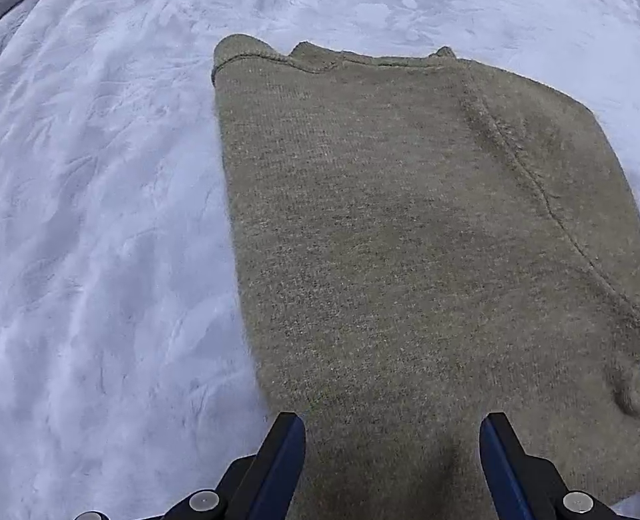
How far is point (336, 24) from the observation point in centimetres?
28.0

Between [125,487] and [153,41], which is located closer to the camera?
[125,487]

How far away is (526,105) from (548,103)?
0.02m

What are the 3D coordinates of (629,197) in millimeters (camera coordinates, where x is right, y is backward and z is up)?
(179, -192, 43)

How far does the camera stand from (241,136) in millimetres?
193

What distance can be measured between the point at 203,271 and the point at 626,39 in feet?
1.49

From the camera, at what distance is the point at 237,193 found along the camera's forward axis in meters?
0.18

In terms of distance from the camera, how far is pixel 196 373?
191 mm

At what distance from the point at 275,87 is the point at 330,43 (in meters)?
0.10

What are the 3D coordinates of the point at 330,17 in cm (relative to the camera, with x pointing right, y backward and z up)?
(0.0, -28.3, 19.0)

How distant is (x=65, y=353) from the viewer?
0.632ft

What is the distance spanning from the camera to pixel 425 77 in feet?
0.74

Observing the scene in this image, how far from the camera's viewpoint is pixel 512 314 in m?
0.17

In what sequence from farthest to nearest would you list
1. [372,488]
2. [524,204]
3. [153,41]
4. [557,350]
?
[153,41]
[524,204]
[557,350]
[372,488]

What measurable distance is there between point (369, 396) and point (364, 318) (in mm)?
31

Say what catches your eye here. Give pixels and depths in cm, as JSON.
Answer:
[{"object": "brown knitted sweater", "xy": [422, 275], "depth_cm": 17.2}, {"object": "lilac blanket", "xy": [54, 260], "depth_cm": 21.1}]

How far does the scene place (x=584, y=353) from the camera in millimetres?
163

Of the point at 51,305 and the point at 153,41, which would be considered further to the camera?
the point at 153,41
